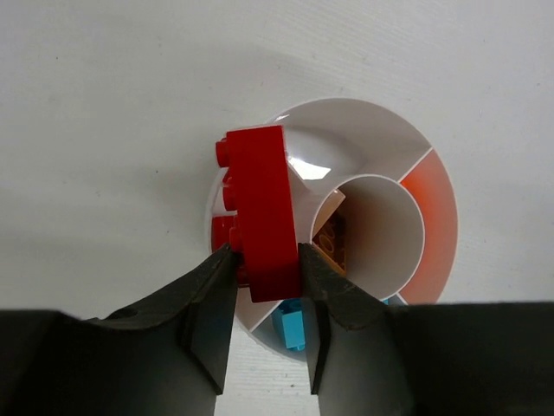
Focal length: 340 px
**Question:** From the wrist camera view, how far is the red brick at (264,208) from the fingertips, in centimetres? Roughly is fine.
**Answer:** 3 cm

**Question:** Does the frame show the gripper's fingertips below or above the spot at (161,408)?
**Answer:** above

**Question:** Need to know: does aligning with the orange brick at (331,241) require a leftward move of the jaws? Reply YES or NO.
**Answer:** NO

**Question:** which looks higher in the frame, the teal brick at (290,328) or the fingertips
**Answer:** the fingertips

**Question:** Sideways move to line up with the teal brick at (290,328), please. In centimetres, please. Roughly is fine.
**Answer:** right: 1 cm

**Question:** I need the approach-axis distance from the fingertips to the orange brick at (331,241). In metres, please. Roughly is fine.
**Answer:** 0.04 m

